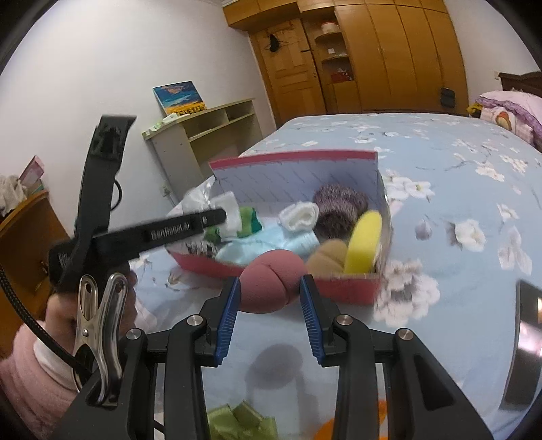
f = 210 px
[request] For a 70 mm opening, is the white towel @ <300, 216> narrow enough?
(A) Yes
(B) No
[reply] (A)
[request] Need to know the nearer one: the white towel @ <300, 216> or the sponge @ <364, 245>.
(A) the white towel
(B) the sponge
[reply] (B)
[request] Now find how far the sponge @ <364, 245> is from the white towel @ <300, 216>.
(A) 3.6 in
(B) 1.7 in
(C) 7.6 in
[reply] (A)
